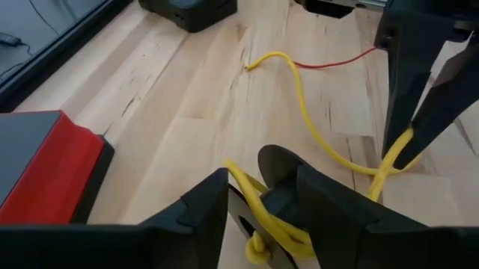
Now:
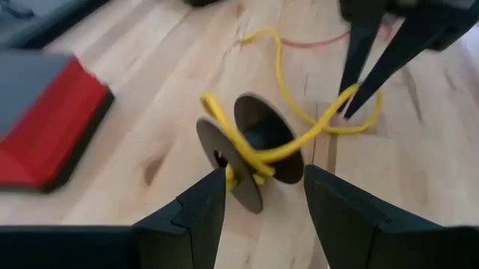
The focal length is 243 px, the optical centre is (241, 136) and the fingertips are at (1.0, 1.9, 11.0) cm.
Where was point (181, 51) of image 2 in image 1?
[183, 84]
